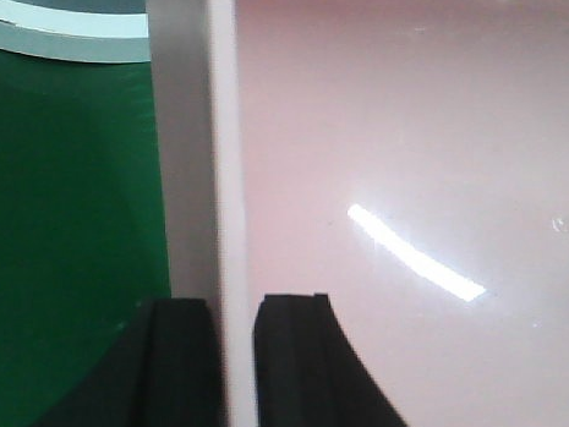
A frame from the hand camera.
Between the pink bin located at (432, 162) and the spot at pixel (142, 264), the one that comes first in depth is the pink bin located at (432, 162).
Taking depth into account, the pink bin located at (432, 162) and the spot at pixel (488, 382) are 81 millimetres apart.
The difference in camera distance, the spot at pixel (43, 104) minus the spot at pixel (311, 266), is 315 millimetres.
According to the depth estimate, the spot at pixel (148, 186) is 500 millimetres from the camera.
